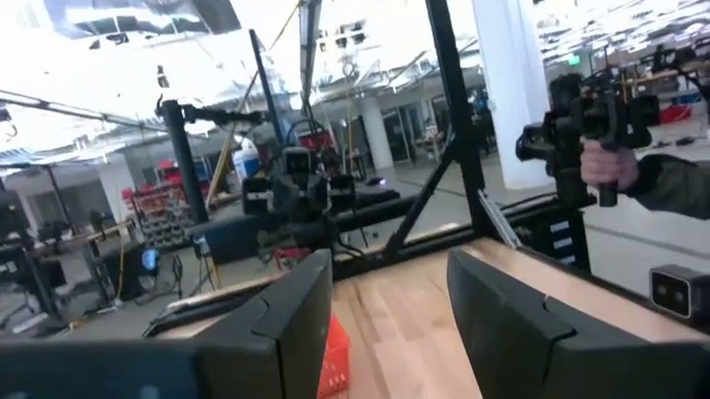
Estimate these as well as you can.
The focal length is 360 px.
Give the two-axis move, ignoring depth, that centers the gripper on the tray at x=336, y=354. Tell me briefly. Jog 3.5 centimeters to the left and 24.7 centimeters down.
Is the tray at x=336, y=354 still farther away than 11 centimeters along the line the tool tip is pointing? yes
